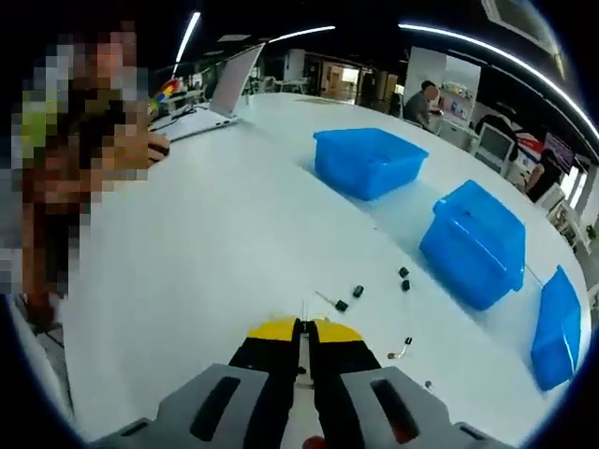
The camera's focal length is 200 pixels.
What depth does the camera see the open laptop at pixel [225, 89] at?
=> Estimated at 54.1 cm.
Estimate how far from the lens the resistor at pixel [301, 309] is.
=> Close to 13.7 cm.
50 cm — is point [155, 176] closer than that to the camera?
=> Yes
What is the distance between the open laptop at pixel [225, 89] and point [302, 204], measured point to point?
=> Just about 62.4 cm.
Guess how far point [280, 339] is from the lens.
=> 8.0 cm, roughly.
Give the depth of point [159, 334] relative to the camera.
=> Estimated at 10.5 cm.
